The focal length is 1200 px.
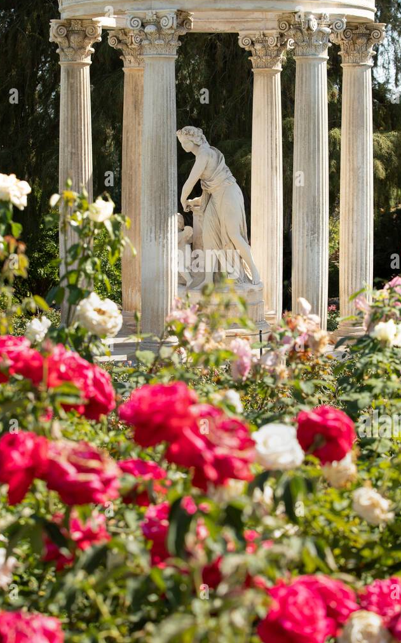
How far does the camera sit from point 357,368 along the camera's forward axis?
32.7 ft

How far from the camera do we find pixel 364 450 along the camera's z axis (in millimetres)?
9547

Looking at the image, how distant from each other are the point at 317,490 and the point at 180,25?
56.5ft

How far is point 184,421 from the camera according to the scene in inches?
229

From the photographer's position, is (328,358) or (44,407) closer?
(44,407)

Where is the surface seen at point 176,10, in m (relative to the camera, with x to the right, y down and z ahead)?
(-0.47, -6.04, 23.16)

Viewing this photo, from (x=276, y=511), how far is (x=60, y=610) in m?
1.43

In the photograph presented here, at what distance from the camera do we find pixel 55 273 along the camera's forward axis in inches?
1785

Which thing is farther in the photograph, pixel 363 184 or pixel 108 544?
pixel 363 184

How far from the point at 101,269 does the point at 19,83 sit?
110 feet

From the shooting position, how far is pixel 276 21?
2741 cm

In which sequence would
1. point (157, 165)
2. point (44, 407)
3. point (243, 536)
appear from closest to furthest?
point (243, 536) < point (44, 407) < point (157, 165)

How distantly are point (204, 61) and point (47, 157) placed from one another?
254 inches

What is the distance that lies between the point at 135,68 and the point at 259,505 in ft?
74.2

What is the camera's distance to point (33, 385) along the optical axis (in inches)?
275

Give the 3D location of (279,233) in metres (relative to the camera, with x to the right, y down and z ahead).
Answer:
(1.86, -2.07, 28.22)

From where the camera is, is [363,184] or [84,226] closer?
[84,226]

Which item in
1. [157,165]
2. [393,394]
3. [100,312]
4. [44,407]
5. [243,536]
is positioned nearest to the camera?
[243,536]

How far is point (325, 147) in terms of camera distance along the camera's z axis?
81.3 ft

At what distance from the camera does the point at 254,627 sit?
273 inches

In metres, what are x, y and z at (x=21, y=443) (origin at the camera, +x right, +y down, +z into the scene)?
(-0.89, 0.61, 6.03)

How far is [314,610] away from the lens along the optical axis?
17.9 feet

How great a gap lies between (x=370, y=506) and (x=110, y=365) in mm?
8525
